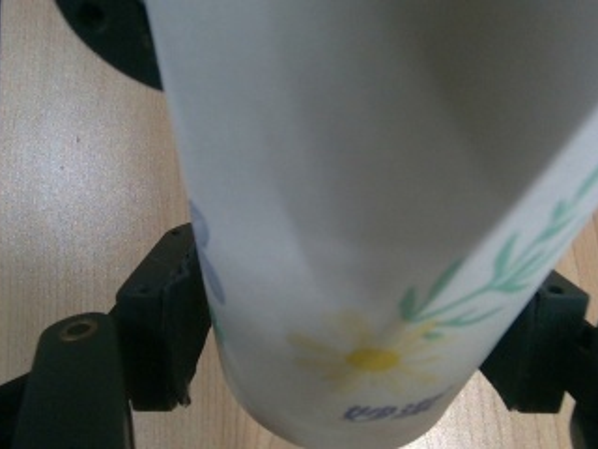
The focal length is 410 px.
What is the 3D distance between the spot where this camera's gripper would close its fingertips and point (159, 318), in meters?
0.06

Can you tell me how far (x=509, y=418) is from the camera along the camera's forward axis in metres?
0.14

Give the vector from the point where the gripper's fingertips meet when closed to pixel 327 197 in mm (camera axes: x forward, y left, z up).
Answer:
(-74, 4, 9)

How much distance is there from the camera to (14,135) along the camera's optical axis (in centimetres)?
14.4

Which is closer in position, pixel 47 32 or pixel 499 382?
pixel 499 382

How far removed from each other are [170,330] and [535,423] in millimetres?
138

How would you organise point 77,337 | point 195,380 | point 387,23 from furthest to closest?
point 195,380
point 77,337
point 387,23

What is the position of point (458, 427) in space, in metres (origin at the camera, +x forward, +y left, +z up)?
(0.140, -0.055, -0.070)

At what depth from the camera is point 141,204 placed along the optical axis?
14.3 cm

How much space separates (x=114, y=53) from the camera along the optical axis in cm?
4.8

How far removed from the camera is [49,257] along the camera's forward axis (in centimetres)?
13.8

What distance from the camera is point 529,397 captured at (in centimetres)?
7.3

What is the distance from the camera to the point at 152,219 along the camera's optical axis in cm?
14.3

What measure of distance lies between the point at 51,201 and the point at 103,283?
3.5cm

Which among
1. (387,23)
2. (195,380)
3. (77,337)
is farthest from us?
(195,380)

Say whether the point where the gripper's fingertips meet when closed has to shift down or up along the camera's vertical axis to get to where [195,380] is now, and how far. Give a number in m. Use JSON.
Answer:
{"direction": "down", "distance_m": 0.046}

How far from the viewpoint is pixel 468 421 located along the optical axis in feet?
0.46

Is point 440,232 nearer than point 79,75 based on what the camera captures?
Yes

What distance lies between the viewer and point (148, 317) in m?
0.07

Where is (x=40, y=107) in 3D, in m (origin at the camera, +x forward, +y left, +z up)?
(0.147, 0.095, 0.043)

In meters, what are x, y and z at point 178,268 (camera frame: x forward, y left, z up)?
(0.076, 0.023, -0.008)

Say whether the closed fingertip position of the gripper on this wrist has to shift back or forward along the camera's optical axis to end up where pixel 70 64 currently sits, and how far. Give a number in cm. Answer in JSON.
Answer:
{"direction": "forward", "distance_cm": 3.8}

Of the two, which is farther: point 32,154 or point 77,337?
point 32,154

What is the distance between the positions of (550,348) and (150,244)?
0.393 ft

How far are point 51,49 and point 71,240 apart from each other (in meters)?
0.07
